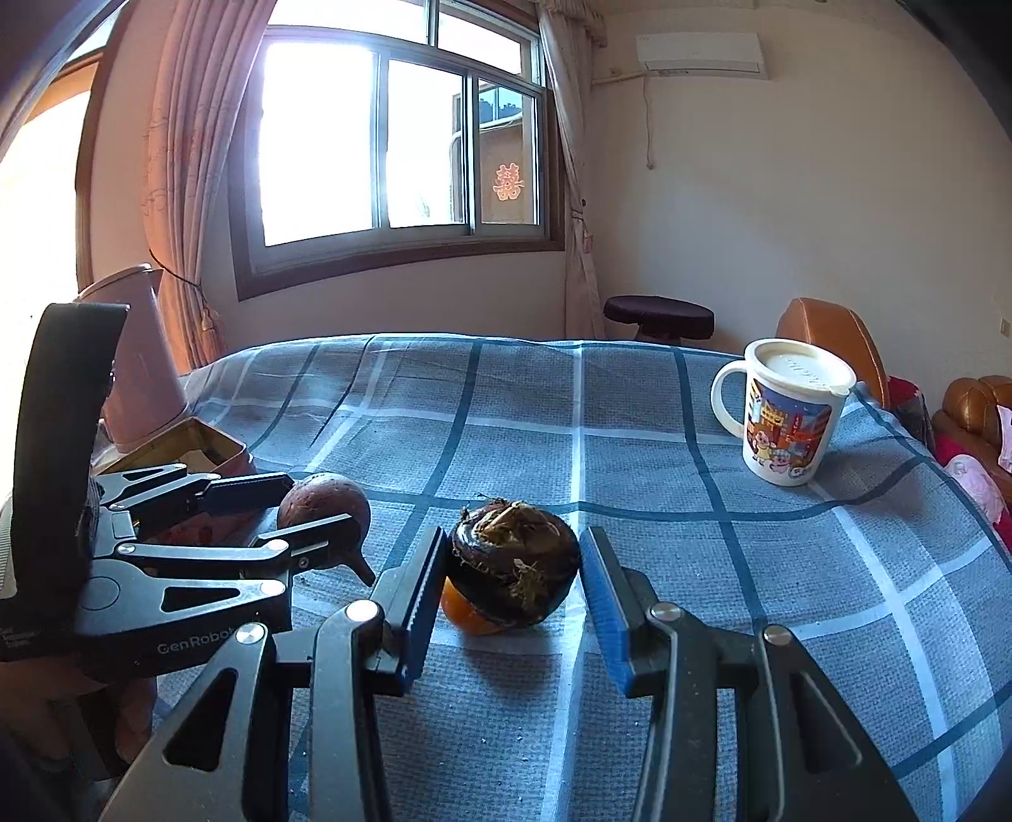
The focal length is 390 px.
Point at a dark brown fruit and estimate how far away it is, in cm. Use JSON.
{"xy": [514, 558], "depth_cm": 10.7}
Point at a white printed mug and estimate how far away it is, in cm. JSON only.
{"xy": [799, 386], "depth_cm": 21.1}
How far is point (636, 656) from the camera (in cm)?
6.7
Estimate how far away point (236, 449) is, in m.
0.250
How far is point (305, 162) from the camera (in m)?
0.989
